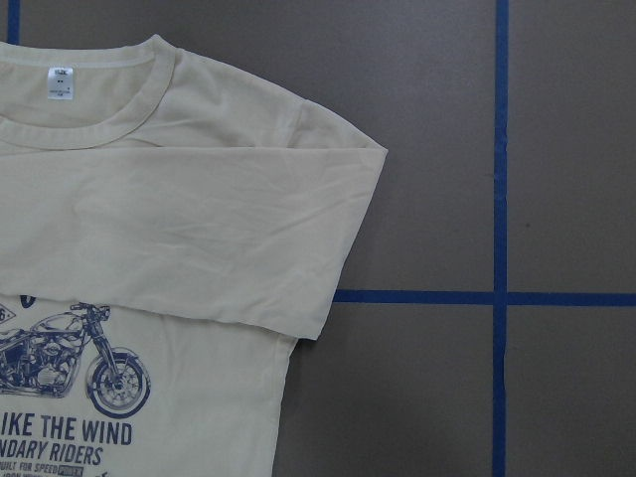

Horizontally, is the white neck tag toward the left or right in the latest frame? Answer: left
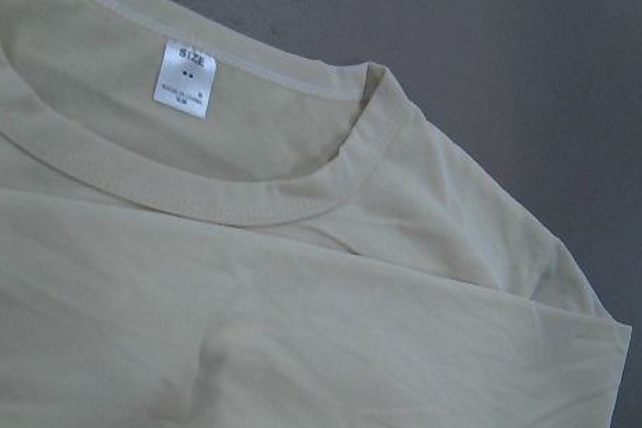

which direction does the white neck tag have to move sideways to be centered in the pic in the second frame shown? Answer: right
